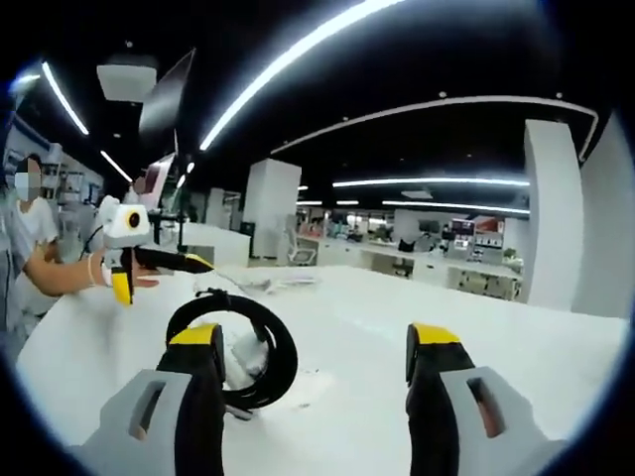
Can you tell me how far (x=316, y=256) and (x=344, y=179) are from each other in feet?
8.645

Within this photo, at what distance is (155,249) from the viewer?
0.268 m

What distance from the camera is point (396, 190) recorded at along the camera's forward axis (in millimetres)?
4860

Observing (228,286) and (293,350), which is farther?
(228,286)

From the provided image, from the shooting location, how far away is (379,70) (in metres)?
1.791

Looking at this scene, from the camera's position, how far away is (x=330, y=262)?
3.085 metres

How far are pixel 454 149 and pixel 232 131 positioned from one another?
4416mm

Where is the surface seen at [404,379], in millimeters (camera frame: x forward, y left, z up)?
(206, -113, -182)

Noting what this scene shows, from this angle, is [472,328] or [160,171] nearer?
[472,328]

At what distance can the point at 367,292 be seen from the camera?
641 millimetres

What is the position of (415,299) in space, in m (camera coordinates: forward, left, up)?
(0.576, -0.306, -0.194)

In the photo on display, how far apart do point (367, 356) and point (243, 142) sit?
4.995 m

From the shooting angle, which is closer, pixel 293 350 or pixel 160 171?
pixel 293 350

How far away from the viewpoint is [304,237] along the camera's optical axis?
11.933 ft

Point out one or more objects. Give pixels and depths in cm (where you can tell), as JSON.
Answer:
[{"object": "person", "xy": [24, 247]}, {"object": "monitor", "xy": [165, 93]}, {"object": "white table", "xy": [477, 316], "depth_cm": 40.8}]

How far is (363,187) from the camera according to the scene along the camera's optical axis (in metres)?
5.058

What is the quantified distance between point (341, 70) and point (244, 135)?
275.8 centimetres

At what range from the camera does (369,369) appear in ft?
0.768
